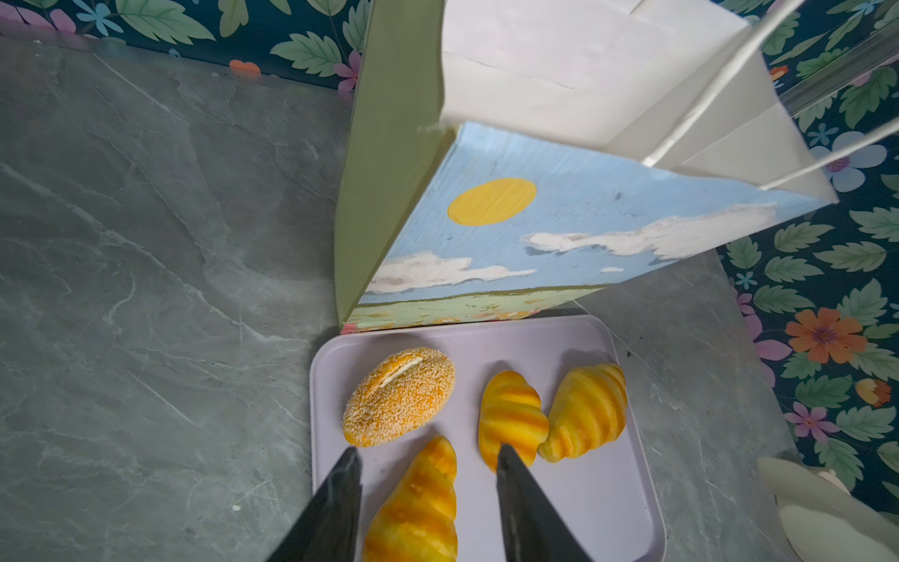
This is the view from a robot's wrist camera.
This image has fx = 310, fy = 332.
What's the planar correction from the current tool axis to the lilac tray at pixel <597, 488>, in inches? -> 7.6 inches to the right / 10.6 inches down.
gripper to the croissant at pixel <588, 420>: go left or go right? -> Right.
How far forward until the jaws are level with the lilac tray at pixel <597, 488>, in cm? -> Approximately 16.0 centimetres.
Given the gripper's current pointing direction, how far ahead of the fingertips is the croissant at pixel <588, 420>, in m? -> Approximately 0.175 metres.
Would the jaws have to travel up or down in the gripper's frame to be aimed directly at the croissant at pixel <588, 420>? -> Down.
